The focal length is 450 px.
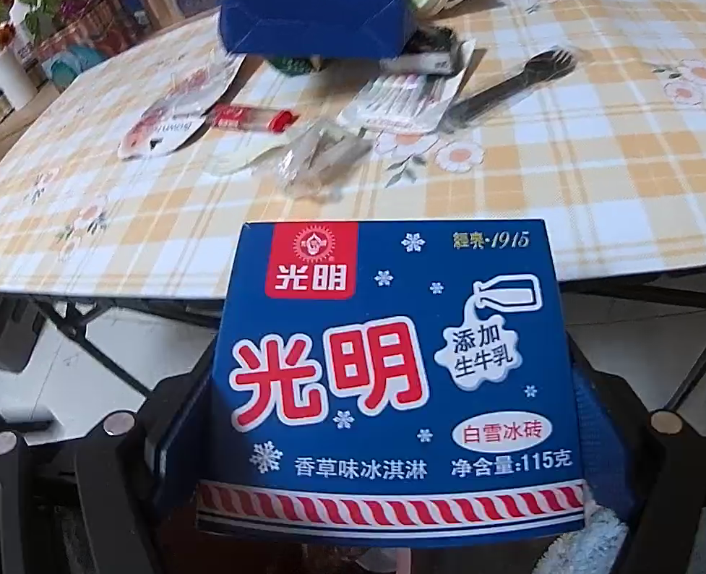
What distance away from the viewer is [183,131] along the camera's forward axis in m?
0.350

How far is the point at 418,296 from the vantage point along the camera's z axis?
0.107 m

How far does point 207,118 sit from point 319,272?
11.17 inches

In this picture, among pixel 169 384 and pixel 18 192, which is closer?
pixel 169 384

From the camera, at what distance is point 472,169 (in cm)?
22.0

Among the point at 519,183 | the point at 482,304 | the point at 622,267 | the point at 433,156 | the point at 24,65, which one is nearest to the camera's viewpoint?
the point at 482,304

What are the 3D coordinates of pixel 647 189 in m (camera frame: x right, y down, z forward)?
(0.141, -0.042, 0.176)

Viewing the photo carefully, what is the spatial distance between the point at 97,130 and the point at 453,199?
0.454 m

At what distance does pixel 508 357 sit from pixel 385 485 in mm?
40

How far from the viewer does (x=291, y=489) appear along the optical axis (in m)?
0.086

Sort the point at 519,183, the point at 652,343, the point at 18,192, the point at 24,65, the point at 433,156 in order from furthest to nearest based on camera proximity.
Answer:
the point at 24,65
the point at 652,343
the point at 18,192
the point at 433,156
the point at 519,183

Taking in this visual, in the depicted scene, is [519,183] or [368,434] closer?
[368,434]

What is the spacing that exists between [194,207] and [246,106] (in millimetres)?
100

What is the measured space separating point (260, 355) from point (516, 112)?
214mm

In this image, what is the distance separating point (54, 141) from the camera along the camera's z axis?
0.507 meters

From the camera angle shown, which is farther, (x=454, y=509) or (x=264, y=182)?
(x=264, y=182)

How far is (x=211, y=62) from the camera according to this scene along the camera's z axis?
1.485 feet

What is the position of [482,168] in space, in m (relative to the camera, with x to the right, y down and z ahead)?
(0.067, -0.061, 0.218)

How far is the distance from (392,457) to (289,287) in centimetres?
4.9

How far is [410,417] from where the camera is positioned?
92 mm

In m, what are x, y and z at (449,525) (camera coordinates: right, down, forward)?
(0.018, 0.049, 0.080)

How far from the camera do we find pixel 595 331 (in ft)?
2.102

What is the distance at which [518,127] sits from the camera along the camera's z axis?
0.748 ft
